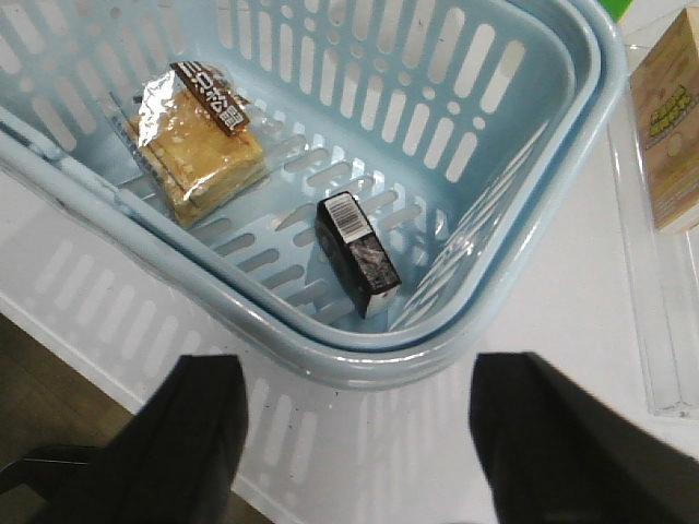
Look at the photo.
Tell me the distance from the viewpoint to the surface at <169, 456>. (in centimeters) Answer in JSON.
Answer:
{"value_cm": 8.1}
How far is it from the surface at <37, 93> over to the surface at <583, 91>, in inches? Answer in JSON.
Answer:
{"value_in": 12.3}
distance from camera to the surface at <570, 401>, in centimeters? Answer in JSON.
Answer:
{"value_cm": 8.9}
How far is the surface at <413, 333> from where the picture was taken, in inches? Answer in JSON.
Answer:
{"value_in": 7.4}
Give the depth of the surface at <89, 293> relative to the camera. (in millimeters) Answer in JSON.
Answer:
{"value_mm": 375}
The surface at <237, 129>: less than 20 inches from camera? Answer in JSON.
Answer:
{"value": true}
